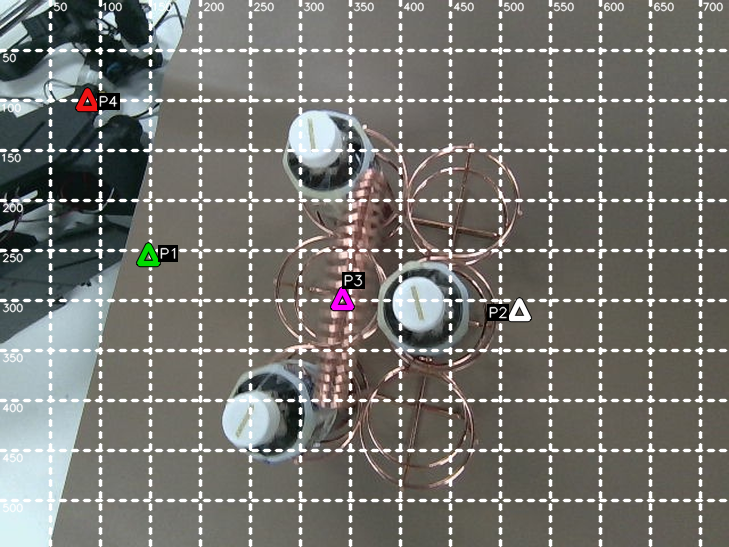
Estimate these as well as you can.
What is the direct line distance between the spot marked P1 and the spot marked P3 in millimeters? 272
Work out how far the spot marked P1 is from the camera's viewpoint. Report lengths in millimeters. 552
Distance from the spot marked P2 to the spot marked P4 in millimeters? 554
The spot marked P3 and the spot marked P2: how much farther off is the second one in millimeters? 123
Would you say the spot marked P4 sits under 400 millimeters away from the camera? no
